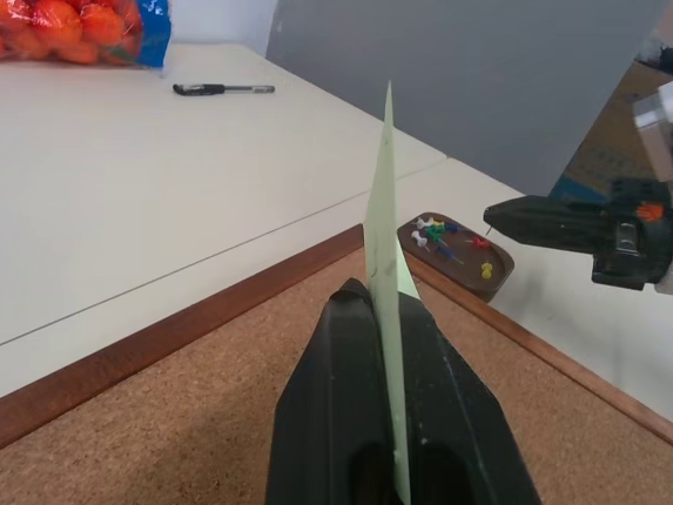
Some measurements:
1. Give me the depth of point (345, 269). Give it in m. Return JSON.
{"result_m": 0.292}
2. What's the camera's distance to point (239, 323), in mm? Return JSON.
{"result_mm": 225}
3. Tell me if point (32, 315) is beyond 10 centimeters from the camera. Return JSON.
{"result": true}
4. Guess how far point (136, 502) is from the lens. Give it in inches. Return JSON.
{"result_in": 5.7}
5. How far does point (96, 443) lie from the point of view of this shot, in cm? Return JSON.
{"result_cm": 15.6}
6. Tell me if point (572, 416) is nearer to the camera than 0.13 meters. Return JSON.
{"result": false}
